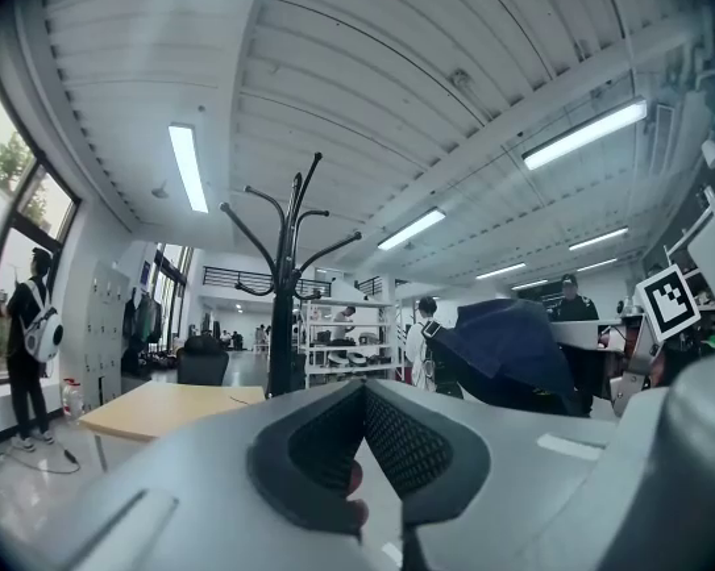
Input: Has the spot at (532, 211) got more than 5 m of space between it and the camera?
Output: no
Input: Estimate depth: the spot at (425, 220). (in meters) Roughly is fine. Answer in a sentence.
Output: From the lens, the spot at (425, 220) is about 2.1 m away.
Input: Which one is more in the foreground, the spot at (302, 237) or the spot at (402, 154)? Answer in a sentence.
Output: Between the spot at (302, 237) and the spot at (402, 154), the one that comes first in depth is the spot at (402, 154).
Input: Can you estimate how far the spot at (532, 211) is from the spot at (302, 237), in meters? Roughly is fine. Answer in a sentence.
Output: The distance from the spot at (302, 237) to the spot at (532, 211) is 3.7 m.
